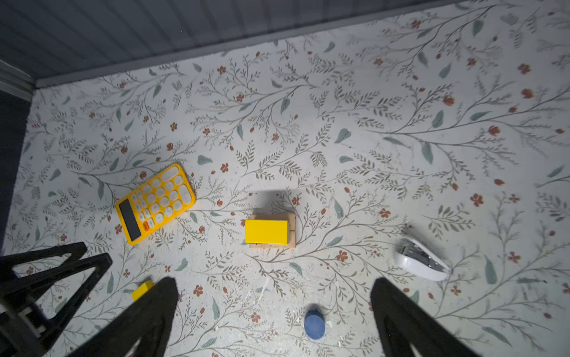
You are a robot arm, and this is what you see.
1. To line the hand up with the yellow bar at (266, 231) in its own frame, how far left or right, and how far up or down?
left 1 centimetre, down 10 centimetres
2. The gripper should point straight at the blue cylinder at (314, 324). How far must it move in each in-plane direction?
right 6 centimetres, down 22 centimetres
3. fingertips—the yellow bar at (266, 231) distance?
18 centimetres
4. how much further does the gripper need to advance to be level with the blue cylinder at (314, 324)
10 centimetres
